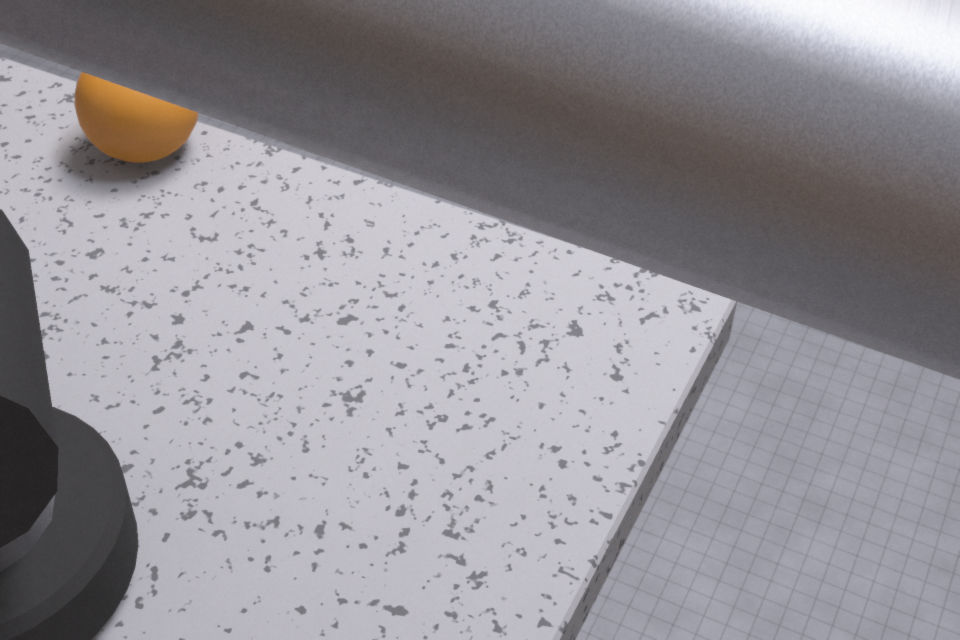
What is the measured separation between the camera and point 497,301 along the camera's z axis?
60.1 cm

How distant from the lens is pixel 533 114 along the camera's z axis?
22.6 centimetres

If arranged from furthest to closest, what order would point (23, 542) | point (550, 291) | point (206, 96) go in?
point (550, 291)
point (23, 542)
point (206, 96)

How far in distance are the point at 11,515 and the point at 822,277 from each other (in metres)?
0.282

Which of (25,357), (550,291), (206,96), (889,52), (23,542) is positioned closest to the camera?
(889,52)

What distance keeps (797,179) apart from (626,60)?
0.113ft

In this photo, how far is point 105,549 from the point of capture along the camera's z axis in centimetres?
46.0

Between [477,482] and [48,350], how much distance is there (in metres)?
0.199

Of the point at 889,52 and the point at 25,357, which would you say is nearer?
the point at 889,52

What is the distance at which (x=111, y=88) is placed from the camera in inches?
24.85

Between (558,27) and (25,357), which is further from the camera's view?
(25,357)

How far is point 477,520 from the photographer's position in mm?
512

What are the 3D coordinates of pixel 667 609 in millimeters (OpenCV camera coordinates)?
(182, 280, 1283)

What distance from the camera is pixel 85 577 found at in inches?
17.80

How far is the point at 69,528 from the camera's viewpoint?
1.521 feet

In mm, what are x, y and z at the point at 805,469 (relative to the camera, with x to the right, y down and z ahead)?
(347, 159, 1411)

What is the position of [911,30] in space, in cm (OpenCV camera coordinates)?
(7.1, -4.7, 21.7)

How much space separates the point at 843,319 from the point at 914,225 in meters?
0.025

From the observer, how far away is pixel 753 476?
4.604 feet

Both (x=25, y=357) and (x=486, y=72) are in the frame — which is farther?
(x=25, y=357)

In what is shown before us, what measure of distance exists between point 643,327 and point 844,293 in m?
0.362

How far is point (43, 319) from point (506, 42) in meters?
0.419

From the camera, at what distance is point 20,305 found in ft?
1.377
